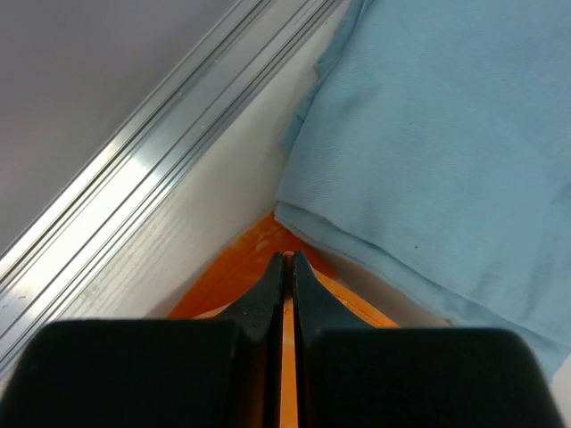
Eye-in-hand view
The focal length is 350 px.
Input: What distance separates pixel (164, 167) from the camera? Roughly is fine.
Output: Approximately 24 cm
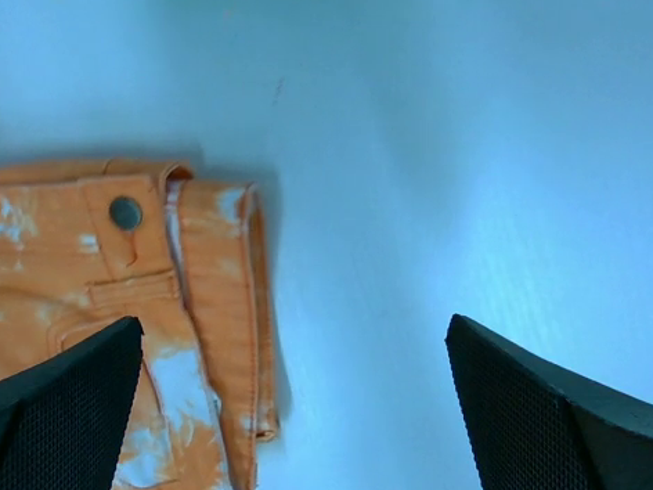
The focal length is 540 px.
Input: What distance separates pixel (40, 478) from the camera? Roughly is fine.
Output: Approximately 9 cm
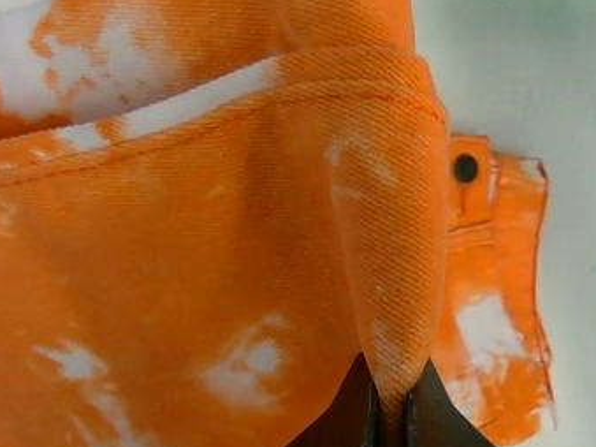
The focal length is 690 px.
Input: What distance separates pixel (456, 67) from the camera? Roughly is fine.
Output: Approximately 47 cm
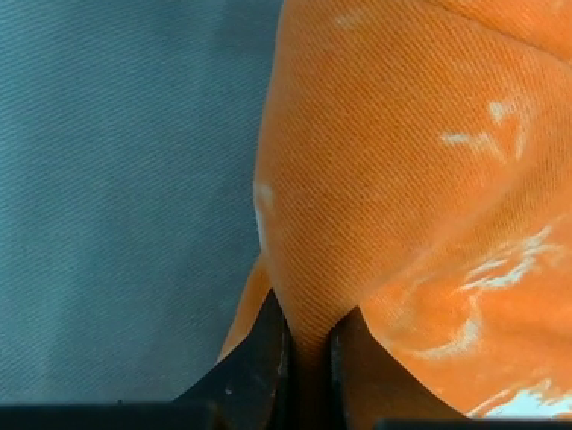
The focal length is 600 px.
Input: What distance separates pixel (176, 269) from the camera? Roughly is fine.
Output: Approximately 19 cm
